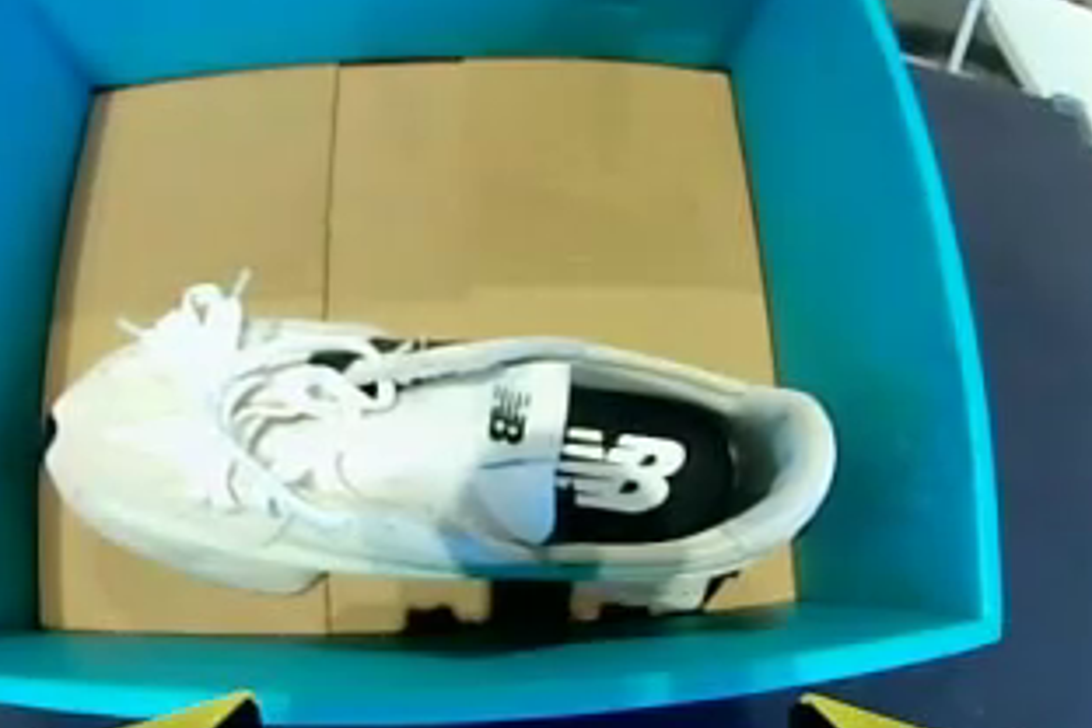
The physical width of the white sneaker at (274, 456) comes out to 7 centimetres.
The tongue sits 21 centimetres from the camera.
